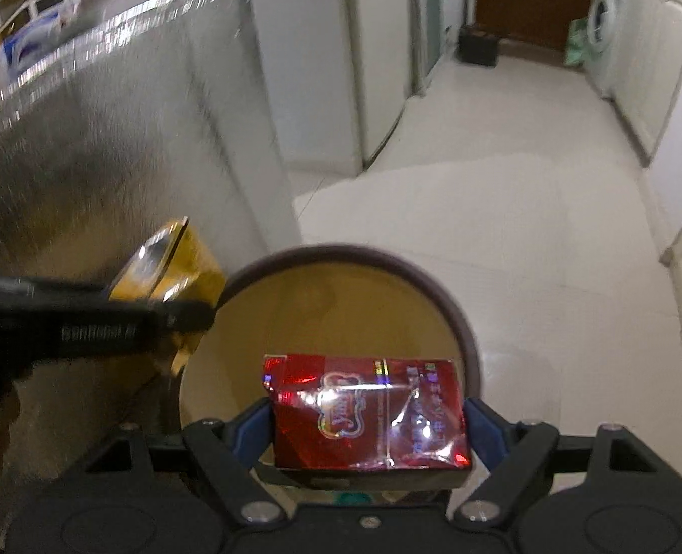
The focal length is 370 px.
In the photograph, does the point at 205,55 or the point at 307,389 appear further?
the point at 205,55

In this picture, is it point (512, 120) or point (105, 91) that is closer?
point (105, 91)

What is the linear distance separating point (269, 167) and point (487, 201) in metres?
0.828

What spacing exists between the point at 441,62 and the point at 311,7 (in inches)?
55.77

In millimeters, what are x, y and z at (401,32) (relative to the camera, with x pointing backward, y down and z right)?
(-1243, -977, 212)

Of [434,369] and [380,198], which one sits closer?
[434,369]

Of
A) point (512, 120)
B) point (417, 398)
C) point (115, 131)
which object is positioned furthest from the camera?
point (512, 120)

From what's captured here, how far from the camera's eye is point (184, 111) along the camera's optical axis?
34.3 centimetres

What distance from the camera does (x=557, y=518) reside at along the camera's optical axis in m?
0.044

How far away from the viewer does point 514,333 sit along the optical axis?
0.818 m

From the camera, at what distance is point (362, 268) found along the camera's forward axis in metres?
0.347

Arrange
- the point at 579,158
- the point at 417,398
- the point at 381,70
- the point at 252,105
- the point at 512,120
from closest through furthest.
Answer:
the point at 417,398
the point at 252,105
the point at 381,70
the point at 579,158
the point at 512,120

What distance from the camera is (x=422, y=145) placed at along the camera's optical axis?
1363 millimetres

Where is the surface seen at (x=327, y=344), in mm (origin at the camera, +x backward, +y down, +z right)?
(-433, 79, -16)

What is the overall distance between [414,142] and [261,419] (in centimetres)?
142.5

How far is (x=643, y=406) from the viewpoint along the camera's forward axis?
62.9 cm

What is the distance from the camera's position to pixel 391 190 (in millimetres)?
1200

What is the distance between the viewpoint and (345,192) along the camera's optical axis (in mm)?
1218

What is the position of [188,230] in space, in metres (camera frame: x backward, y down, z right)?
(-0.223, -0.031, -0.097)

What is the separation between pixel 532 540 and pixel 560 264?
3.492ft

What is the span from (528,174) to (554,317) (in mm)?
614

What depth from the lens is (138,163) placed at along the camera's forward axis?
30.8cm

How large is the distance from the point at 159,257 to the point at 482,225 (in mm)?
1005
